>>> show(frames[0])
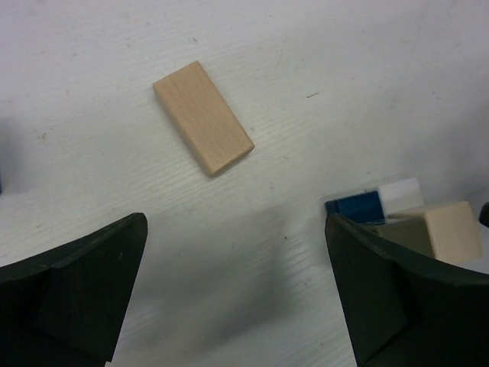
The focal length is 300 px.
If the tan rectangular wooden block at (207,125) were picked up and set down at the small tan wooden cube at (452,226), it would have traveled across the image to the right.
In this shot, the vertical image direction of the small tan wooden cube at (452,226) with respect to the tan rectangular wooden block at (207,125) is down.
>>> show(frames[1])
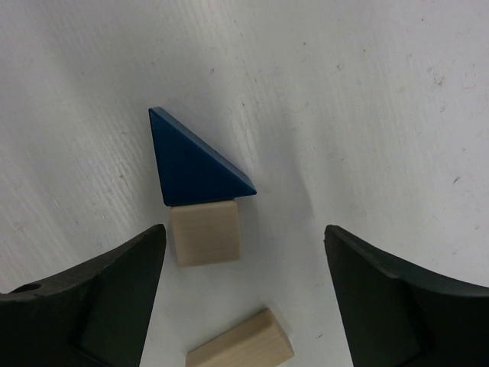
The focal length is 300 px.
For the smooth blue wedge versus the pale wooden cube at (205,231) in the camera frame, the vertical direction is up.
